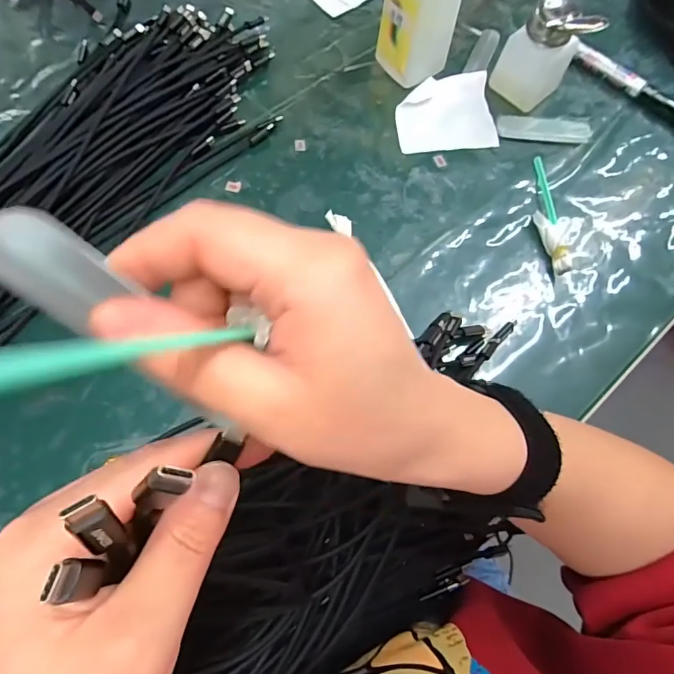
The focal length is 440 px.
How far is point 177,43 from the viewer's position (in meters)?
0.425

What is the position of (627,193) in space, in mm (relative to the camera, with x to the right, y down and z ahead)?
(278, -137, 424)

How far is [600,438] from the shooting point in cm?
20.5

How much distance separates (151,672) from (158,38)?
1.646ft

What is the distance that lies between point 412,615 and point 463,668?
3.37 inches

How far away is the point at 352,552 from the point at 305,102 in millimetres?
396

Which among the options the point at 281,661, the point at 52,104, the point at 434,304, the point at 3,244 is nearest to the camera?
the point at 3,244

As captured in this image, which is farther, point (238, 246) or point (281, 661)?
point (281, 661)

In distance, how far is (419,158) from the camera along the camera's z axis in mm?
416

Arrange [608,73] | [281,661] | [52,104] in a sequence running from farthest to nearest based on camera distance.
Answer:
[608,73] > [52,104] > [281,661]

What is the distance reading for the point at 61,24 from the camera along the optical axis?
47.7 cm

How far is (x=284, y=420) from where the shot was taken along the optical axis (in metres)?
0.121

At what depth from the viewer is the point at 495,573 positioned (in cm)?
50.3

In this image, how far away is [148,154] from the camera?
1.292ft

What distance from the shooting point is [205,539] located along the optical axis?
0.131 m

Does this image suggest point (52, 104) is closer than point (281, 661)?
No

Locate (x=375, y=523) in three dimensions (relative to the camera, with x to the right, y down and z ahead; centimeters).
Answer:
(2.3, 11.3, 26.7)

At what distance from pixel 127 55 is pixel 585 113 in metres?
0.445

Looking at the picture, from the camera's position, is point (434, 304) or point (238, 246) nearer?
point (238, 246)

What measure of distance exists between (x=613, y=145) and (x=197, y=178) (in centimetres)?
40.6

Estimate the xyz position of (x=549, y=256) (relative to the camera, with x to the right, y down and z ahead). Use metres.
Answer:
(0.182, -0.069, 0.380)

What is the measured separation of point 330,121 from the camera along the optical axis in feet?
1.401

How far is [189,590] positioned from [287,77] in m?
0.463
